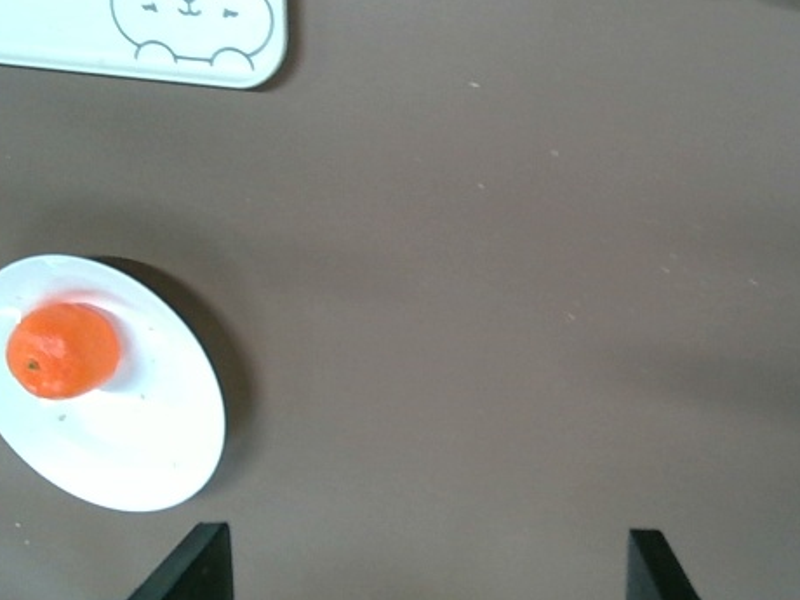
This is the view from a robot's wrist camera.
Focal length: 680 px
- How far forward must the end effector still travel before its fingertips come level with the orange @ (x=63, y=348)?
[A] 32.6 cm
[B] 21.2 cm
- [A] 32.6 cm
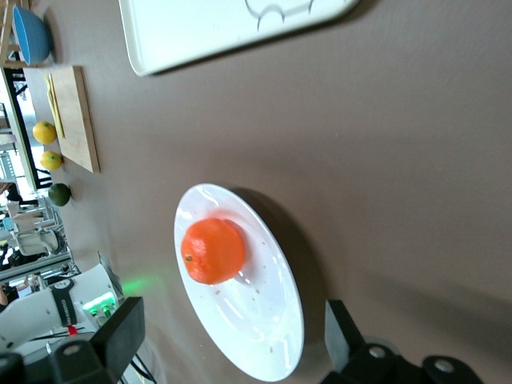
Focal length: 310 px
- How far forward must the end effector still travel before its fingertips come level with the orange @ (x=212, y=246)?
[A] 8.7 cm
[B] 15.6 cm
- [B] 15.6 cm
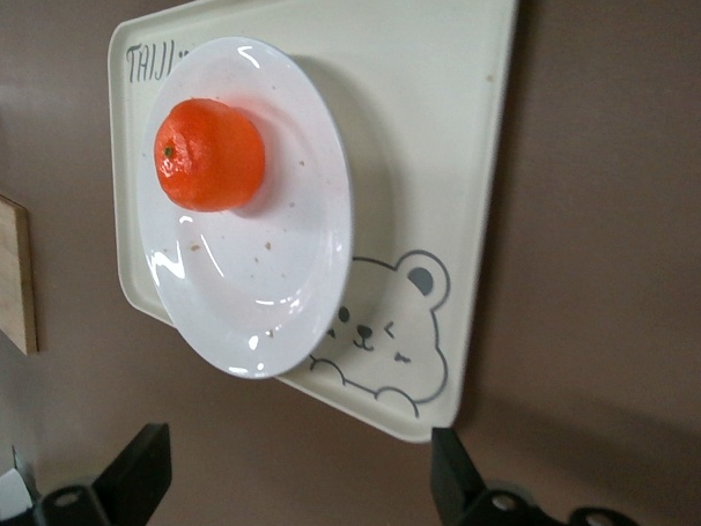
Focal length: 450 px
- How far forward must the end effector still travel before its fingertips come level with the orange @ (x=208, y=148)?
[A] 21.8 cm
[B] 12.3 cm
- [B] 12.3 cm
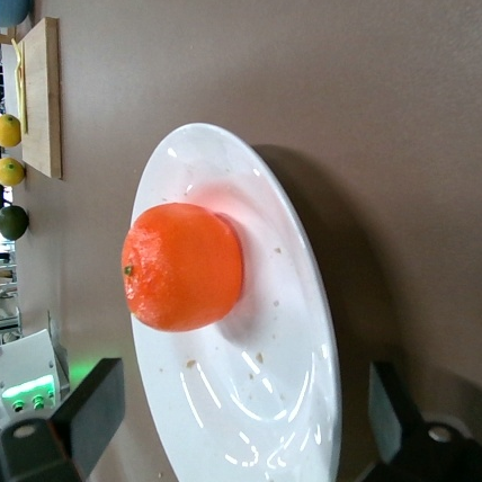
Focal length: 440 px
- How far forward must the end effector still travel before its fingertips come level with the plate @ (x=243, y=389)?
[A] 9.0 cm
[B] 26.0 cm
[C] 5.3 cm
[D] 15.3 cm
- [A] 9.0 cm
